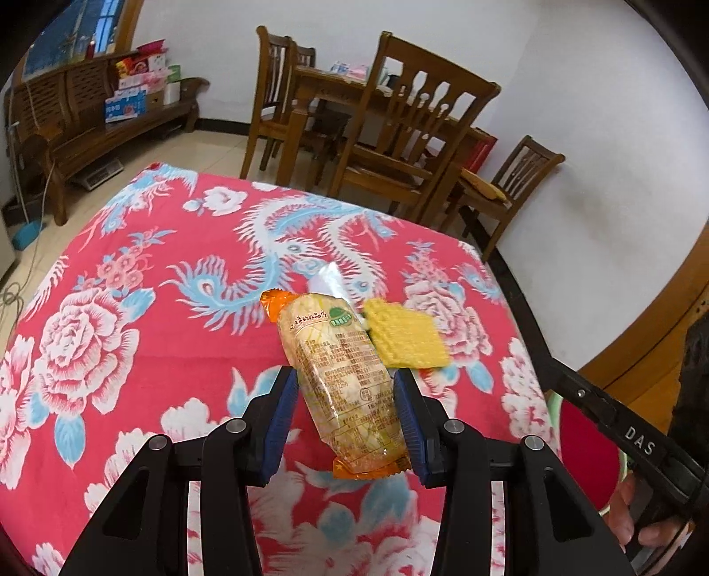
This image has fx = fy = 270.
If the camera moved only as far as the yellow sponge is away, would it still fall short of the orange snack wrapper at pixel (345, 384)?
no
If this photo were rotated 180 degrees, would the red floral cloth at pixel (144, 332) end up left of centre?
no
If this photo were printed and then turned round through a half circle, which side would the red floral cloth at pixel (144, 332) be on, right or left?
right
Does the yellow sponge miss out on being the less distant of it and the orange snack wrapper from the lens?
yes
